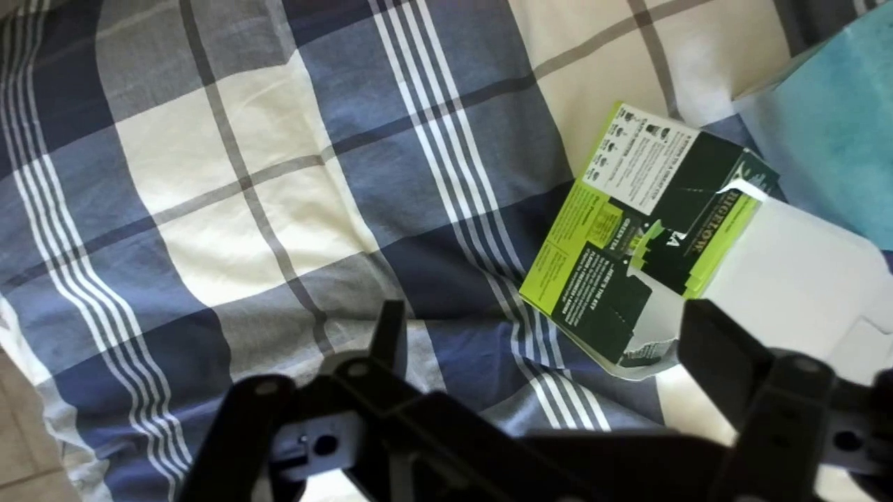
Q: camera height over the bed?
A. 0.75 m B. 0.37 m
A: B. 0.37 m
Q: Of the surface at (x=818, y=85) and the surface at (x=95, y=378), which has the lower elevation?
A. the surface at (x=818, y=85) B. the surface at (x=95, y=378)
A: B. the surface at (x=95, y=378)
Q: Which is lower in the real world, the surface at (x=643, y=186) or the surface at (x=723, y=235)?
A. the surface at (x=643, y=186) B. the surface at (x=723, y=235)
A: B. the surface at (x=723, y=235)
